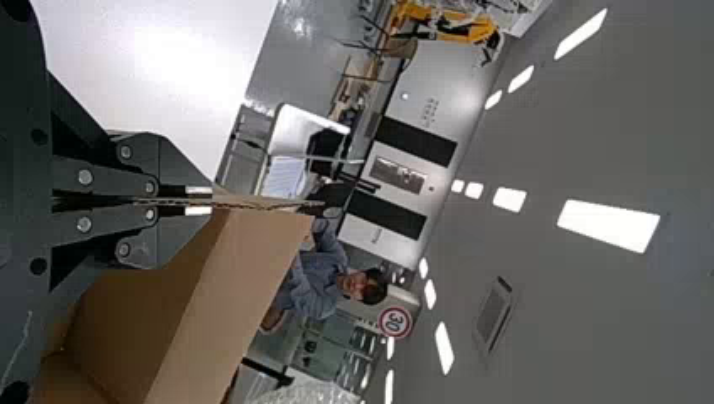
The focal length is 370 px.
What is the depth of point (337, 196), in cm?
171.5
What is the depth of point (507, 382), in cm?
331.7
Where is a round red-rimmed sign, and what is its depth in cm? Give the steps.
Position in the image: (394, 317)
Edges: (379, 317), (411, 327)
Size in the image = √((411 − 379)² + (327 − 317)²) = 34 px
Actual size ≈ 45.5 cm
Depth = focal length × actual size ÷ size in the image = 370 × 45.5 ÷ 34 = 495.1 cm
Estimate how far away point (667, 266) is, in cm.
207.6
